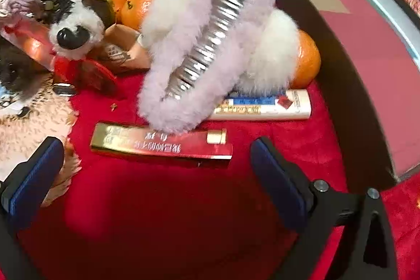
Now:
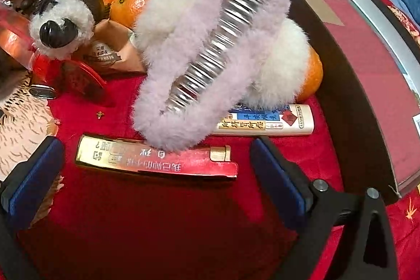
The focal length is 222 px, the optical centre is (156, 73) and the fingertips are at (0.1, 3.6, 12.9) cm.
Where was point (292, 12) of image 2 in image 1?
[282, 3]
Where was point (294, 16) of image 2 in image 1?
[286, 6]
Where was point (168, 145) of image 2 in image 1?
[168, 127]
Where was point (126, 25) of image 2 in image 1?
[134, 27]
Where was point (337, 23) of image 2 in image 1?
[343, 12]
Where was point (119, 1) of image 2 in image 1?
[128, 7]
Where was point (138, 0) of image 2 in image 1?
[144, 4]
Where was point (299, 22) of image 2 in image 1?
[290, 12]
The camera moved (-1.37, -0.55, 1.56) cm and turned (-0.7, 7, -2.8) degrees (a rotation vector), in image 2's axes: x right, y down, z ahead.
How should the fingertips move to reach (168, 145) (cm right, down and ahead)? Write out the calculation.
Match in image 1: (168, 127)
Lens distortion: small
Without the rotation = (168, 127) rotated by (0.7, -7, 2.8) degrees = (138, 124)
Disparity in x = 138 - 168 = -30 px
Pixels from centre = 138 - 156 = -18 px
Depth = (focal length * move right - pixels from centre * move ahead) / disparity = (222 * (-1.37) - (-18) * 1.56) / (-30) = (-304.14 - (-28.08)) / (-30) = -276.06 / (-30) = 9.2 cm
Right of the camera = (x - centre x) * depth / focal length = (168 - 156) * 9.2 / 222 = 0.5 cm
Down from the camera = (y - centre y) * depth / focal length = (145 - 73) * 9.2 / 222 = 3.0 cm
From the fingertips = (right, down, depth) - fingertips = (0.5, 3.0, 9.2) - (0.1, 3.6, 12.9) = (0.4, -0.6, -3.7) cm
Between the fingers? maybe
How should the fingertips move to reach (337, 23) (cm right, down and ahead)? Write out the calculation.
Match in image 1: (343, 12)
Lens distortion: too large to triangulate
Depth ≈ 18.0 cm
Right of the camera ≈ 20.0 cm
Down from the camera ≈ -5.5 cm
From the fingertips = (right, down, depth) - fingertips = (20.0, -5.5, 18.0) - (0.1, 3.6, 12.9) = (19.9, -9.1, 5.1) cm
Between the fingers? no
